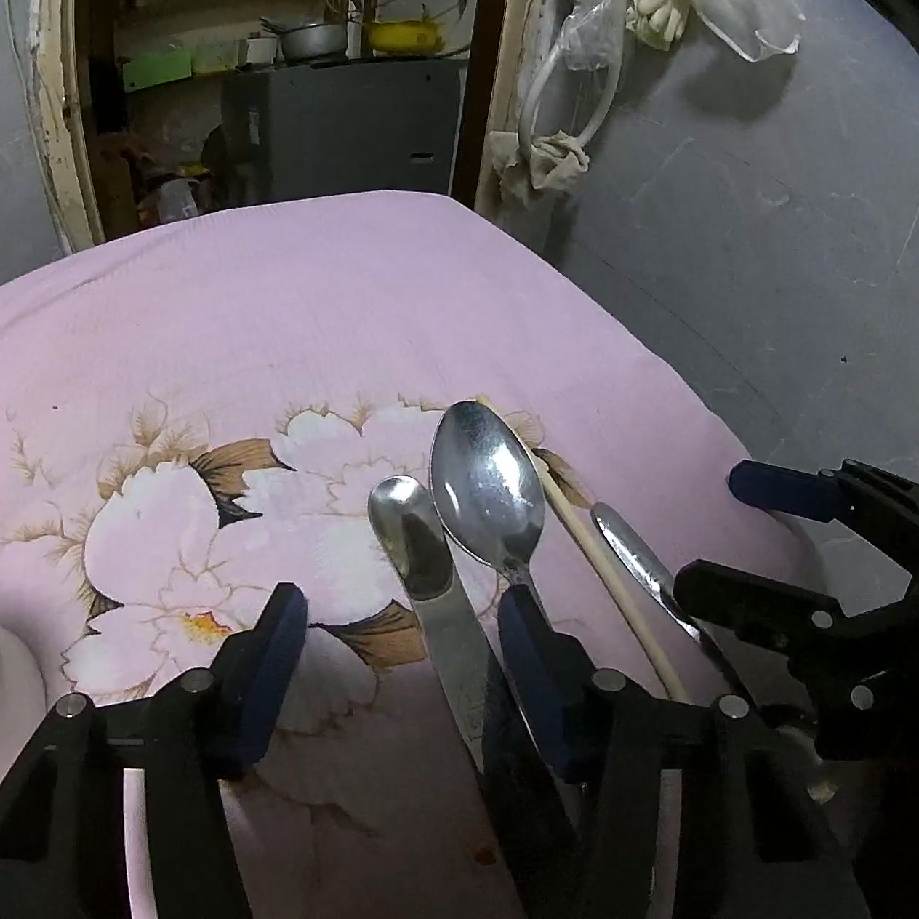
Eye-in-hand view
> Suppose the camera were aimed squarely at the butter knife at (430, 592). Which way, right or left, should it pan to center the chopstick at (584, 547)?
right
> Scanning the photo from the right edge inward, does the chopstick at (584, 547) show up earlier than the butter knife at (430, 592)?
yes
